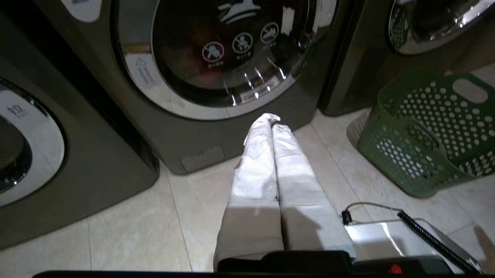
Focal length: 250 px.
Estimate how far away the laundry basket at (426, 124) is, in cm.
89.1
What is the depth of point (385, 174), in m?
1.02
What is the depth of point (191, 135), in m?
0.79
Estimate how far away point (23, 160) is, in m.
0.60
